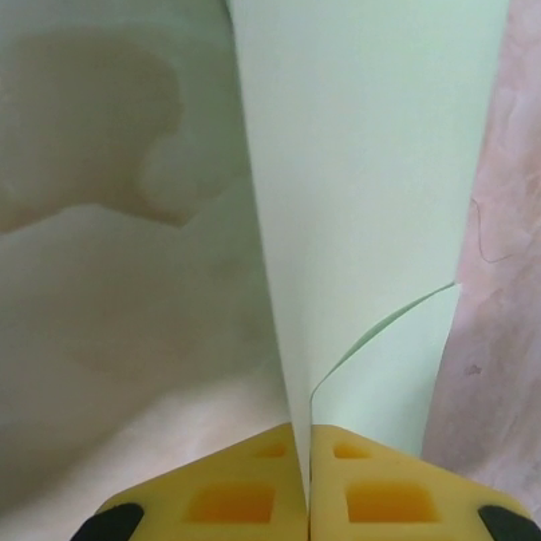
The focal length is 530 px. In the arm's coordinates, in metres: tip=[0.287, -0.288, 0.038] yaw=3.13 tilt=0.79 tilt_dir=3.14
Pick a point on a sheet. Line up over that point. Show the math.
Sheet: pixel (370, 133)
Where the gripper would land: (232, 390)
Offset right in the picture ~ 0.038 m
Offset up in the picture ~ 0.046 m
Picture right, in the arm's axes = (cos(yaw), sin(yaw)) = (cos(3.13), sin(3.13)) = (-1.000, 0.012)
Picture up, in the arm's axes = (-sin(yaw), cos(yaw)) = (-0.012, -1.000)
Move = offset right * picture right + offset up * picture up = 0.038 * (-1.000, 0.012) + 0.046 * (-0.012, -1.000) = (-0.039, -0.046) m
Goal = tip + move = (0.287, -0.288) + (-0.039, -0.046) = (0.248, -0.334) m
Length of the move = sqrt((-0.039)**2 + (-0.046)**2) = 0.060 m
Lined up before the move (within 0.02 m)? 0.060 >= 0.02, so no
